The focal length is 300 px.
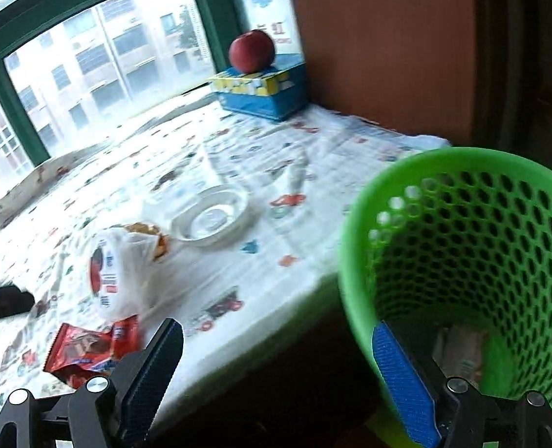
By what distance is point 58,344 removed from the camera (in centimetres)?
21.3

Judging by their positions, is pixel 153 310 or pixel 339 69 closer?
pixel 153 310

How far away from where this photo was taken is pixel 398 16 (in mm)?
282

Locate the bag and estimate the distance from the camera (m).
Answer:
[119, 271], 0.238 m

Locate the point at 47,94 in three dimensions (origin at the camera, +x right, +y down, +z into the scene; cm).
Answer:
(-60.7, -36.0, 57.8)

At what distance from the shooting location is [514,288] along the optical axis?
277 mm

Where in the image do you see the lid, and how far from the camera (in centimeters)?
[212,217], 34.5 centimeters

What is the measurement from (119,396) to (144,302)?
0.223m

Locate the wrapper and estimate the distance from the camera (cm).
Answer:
(92, 347), 20.9 cm

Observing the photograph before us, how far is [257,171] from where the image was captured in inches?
15.84

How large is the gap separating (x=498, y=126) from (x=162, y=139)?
62.9 cm

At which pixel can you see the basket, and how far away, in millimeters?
[520,261], 262 millimeters

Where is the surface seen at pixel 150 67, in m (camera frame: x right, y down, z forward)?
(-0.360, -0.457, 0.732)

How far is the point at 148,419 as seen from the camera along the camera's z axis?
0.070 meters

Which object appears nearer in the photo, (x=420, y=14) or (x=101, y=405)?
(x=101, y=405)

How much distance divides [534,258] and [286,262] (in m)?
0.278

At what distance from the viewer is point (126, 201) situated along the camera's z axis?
447mm

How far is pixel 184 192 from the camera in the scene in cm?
41.4

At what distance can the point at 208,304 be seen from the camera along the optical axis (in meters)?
0.253

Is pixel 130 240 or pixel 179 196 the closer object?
pixel 130 240

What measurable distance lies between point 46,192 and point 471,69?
90.5 cm
